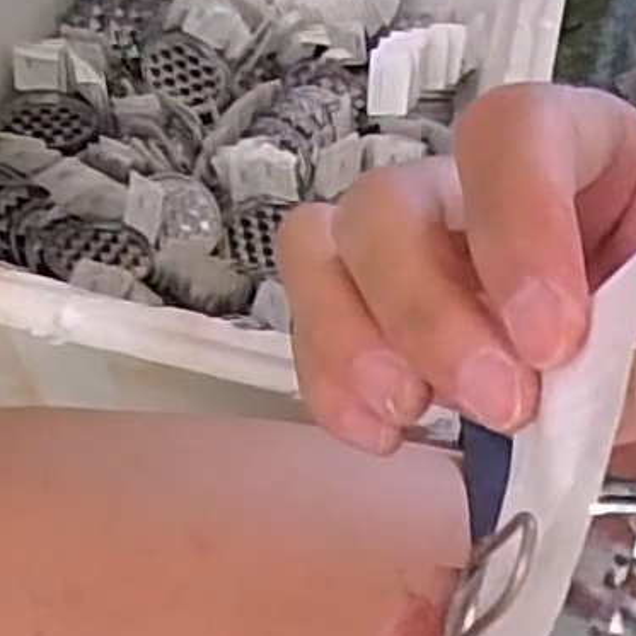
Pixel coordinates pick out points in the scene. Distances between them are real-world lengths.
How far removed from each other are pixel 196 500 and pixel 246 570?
1.04 inches

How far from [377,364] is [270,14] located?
817mm

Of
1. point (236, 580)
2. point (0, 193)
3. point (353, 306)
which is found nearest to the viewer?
point (353, 306)

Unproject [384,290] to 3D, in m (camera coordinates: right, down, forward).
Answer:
(0.012, -0.005, 0.193)

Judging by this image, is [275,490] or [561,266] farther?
[275,490]

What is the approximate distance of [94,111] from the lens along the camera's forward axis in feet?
2.920

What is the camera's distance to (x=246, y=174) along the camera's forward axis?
0.852 metres

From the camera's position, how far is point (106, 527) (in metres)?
0.312

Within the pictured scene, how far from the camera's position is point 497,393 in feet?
0.596

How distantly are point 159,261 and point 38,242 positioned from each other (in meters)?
0.091

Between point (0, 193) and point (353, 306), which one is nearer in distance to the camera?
point (353, 306)

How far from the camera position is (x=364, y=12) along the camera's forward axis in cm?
96.7

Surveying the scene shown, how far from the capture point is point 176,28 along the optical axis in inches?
38.12

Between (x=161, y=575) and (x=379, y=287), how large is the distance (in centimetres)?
15.0

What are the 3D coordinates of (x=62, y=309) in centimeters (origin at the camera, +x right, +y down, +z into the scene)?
(-13.2, -0.4, 55.9)

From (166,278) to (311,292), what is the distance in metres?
0.594

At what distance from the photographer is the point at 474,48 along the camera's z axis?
98.1 cm

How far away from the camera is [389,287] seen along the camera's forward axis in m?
0.191

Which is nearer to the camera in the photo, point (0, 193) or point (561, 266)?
point (561, 266)

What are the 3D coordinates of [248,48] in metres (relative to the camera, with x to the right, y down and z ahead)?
(-0.062, -0.241, 0.968)

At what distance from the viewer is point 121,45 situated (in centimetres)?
97.8

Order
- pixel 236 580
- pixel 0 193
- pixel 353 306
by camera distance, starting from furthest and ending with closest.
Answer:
1. pixel 0 193
2. pixel 236 580
3. pixel 353 306

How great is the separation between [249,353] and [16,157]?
0.341 metres
